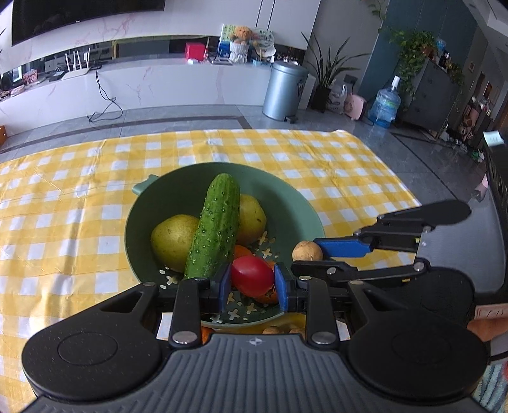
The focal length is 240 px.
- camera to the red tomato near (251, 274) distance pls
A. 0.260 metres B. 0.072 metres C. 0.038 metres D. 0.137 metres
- D
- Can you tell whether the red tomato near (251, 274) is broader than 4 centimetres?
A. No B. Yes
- A
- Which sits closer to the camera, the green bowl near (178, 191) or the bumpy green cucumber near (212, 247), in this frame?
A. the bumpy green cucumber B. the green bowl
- A
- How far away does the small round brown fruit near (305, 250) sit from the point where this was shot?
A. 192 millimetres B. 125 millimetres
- A
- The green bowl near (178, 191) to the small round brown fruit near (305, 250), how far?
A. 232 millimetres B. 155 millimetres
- B
